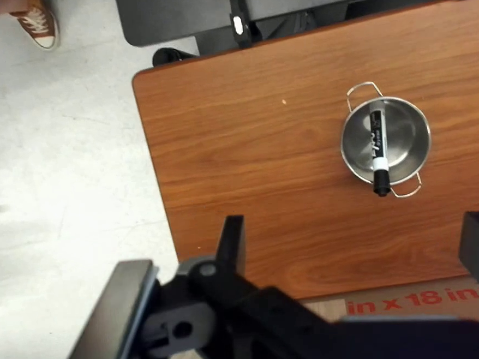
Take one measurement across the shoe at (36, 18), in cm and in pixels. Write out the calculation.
Real size ≈ 9.8 cm
Endpoints: (21, 26), (50, 11)
Apparent size = √((50 - 21)² + (26 - 11)²) = 33 px
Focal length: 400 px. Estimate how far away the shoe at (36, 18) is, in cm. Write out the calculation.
Depth = focal length · real size / apparent size = 400 · 9.8 / 33 = 118.8 cm
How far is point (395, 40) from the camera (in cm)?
47.0
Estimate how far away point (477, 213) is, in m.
0.16
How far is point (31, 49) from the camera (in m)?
1.29
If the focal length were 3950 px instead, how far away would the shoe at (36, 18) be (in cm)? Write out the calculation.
Depth = focal length · real size / apparent size = 3950 · 9.8 / 33 = 1173.0 cm
